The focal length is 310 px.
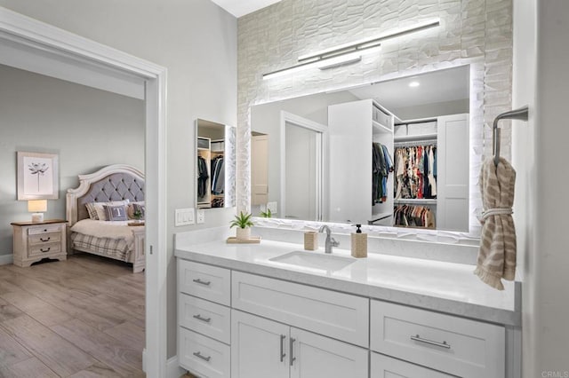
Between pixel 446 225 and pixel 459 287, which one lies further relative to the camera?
pixel 446 225

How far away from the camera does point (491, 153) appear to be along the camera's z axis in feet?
5.20

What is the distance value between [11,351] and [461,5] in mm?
3825

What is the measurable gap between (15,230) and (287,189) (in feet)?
16.6

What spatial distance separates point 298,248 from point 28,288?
12.5 ft

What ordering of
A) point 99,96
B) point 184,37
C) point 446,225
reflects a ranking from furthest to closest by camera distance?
point 99,96 → point 184,37 → point 446,225

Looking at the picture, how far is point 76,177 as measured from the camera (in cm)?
584

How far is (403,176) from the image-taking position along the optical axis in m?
1.89

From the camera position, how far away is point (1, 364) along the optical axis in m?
2.20

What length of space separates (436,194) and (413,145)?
1.05 ft

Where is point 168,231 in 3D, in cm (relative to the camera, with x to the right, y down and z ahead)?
(-75, 27, 201)

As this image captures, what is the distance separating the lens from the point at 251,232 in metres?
2.48

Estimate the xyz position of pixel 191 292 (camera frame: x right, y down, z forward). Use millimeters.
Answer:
(-585, 653, 1952)

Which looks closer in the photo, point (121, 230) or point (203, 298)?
point (203, 298)

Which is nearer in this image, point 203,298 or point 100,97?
point 203,298

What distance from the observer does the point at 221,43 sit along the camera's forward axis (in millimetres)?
2410

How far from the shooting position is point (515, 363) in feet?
3.48

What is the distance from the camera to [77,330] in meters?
2.73

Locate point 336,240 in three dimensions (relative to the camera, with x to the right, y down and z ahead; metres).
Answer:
(0.34, 0.34, 2.05)

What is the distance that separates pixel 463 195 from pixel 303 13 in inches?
63.7

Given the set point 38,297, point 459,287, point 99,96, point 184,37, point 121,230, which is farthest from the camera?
point 99,96

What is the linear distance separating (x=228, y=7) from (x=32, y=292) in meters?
3.95

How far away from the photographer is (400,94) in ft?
6.19
